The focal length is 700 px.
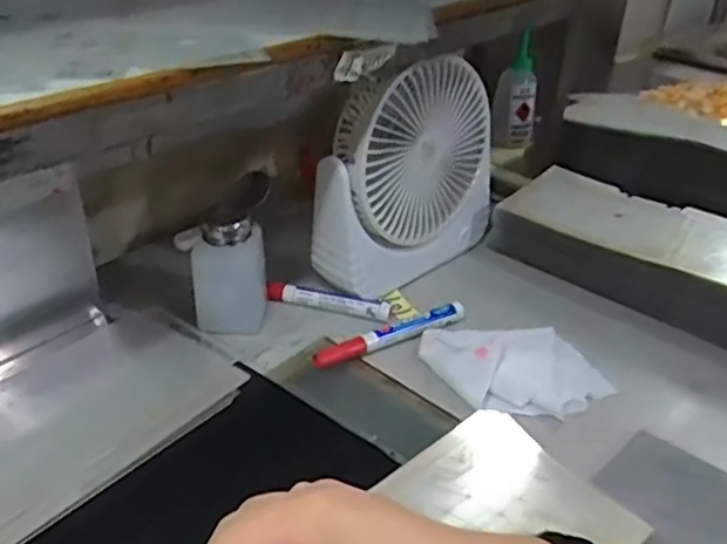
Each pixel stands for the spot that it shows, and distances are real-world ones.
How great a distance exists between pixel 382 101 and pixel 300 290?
0.187 m

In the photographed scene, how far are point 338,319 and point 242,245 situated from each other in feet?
0.371

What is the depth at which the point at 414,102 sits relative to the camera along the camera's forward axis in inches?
23.11

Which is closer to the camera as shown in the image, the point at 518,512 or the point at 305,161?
the point at 518,512

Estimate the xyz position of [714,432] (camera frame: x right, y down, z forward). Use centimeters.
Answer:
(25.5, 11.6, 51.0)

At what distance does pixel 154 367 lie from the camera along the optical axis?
55.7 centimetres

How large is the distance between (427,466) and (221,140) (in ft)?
1.578

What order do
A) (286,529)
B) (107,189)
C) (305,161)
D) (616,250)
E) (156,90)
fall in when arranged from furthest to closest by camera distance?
(305,161)
(107,189)
(616,250)
(156,90)
(286,529)

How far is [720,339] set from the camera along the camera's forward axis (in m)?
0.593

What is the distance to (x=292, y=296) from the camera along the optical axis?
0.641 m

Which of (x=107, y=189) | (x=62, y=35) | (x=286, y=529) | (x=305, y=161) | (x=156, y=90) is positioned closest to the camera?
(x=286, y=529)

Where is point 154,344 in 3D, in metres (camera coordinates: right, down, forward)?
(-0.171, 0.059, 0.575)

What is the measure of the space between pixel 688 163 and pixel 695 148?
2.6 cm

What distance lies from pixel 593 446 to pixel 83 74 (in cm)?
40.9

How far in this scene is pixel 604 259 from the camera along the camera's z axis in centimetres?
63.7

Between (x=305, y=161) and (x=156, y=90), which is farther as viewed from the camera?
(x=305, y=161)

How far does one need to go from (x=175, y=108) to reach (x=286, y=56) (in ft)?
0.269

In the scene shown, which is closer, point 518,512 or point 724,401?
point 518,512

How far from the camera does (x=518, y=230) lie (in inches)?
27.27

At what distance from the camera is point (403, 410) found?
537mm

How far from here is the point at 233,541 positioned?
28.7 cm

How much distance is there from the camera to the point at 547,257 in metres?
0.697

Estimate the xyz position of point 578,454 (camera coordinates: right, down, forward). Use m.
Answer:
(0.153, 0.130, 0.500)
